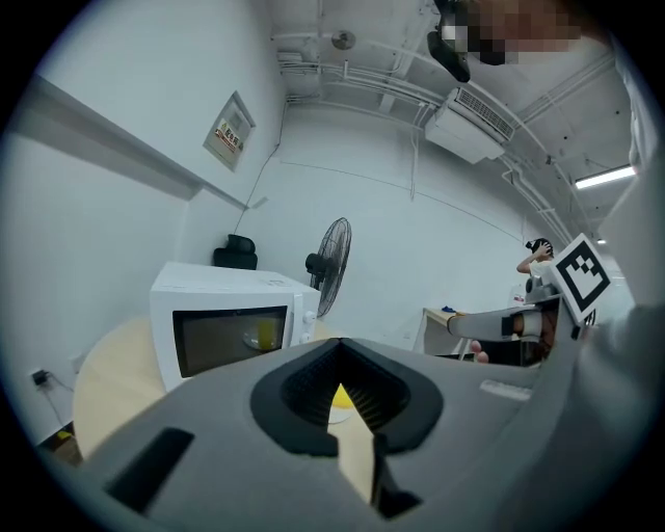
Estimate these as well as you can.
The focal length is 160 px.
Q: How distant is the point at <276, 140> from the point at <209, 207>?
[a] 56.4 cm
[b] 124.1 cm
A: [b]
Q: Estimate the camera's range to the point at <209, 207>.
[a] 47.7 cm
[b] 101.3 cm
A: [b]
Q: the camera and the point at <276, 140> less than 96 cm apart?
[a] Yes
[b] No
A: [b]
